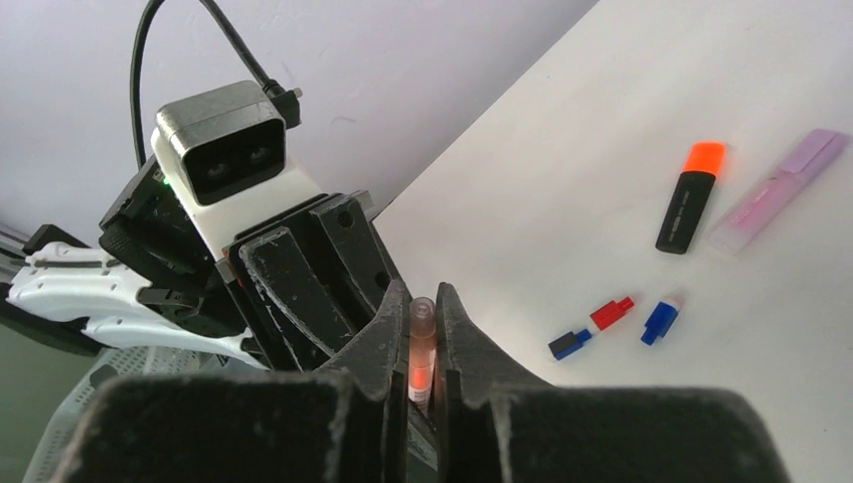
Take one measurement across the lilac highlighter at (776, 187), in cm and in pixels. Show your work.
Actual size ≈ 2.3 cm
Opposite edges: (767, 177), (789, 200)
Apparent size = √((789 - 767)² + (200 - 177)²) = 32 px
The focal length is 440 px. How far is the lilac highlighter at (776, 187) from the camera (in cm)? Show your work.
Depth = focal length · actual size / apparent size = 440 · 2.3 / 32 = 31.6 cm
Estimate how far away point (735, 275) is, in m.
0.309
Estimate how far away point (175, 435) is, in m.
0.032
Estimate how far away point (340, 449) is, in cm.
3.1
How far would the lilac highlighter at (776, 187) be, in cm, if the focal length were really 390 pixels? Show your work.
Depth = focal length · actual size / apparent size = 390 · 2.3 / 32 = 28.0 cm
